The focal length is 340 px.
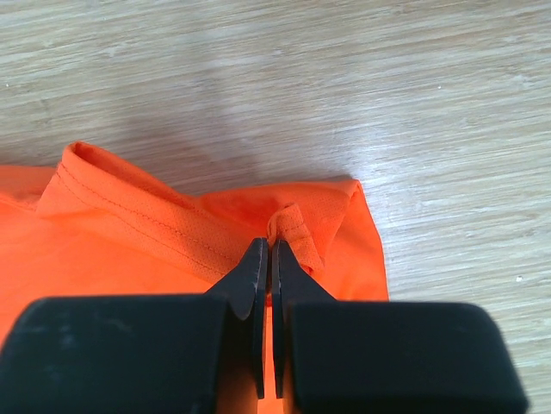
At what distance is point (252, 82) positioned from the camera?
0.692ft

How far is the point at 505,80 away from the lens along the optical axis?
21.3 cm

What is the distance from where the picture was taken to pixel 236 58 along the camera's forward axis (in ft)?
0.68

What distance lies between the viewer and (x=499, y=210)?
0.23 m

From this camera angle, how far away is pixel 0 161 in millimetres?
220

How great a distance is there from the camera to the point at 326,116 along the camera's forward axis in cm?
21.6

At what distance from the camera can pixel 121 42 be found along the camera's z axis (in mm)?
205

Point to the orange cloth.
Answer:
[129, 250]

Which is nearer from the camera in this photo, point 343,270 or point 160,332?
point 160,332

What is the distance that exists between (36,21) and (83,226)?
132 millimetres

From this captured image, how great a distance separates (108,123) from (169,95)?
0.04 m

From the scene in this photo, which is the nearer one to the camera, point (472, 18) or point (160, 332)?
point (160, 332)

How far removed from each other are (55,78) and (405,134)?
22.6cm

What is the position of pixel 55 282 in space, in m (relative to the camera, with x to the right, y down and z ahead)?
(-0.156, 0.053, 0.235)

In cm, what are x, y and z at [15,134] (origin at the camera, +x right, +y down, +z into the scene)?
(-17.0, -4.7, 21.6)

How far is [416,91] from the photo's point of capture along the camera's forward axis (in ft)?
0.70

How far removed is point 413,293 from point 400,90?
142 mm

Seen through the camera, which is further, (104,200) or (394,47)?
(394,47)
